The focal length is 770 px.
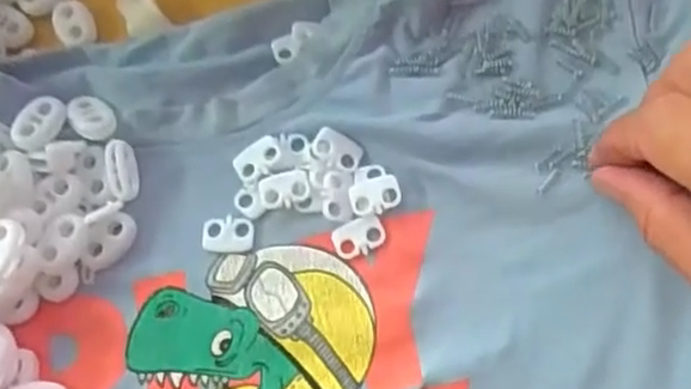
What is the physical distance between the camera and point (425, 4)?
0.960 feet

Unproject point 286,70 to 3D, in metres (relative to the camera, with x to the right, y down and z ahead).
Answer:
(-0.023, -0.048, 0.296)

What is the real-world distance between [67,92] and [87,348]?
97 mm

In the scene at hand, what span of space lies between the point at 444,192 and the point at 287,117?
6.5 cm

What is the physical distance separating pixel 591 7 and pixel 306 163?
125 millimetres

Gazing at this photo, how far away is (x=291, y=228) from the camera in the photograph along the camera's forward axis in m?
0.281

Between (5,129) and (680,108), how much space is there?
232 millimetres

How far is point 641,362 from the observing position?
0.254 metres

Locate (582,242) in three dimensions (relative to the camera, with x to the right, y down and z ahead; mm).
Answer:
(84, 17, 268)

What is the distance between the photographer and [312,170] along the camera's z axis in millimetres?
281

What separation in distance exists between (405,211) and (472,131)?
0.039 m

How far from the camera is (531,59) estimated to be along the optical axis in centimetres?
29.0

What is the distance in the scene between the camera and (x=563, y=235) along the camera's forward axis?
0.270 m

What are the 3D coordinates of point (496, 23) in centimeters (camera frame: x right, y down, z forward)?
(5.9, -6.6, 29.5)

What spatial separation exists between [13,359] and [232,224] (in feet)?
0.282

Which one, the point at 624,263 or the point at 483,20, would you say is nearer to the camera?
the point at 624,263

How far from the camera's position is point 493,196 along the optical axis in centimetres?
27.5

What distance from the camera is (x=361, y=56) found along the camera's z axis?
29.0cm

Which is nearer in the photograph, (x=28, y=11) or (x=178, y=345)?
(x=178, y=345)

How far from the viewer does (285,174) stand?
282 millimetres
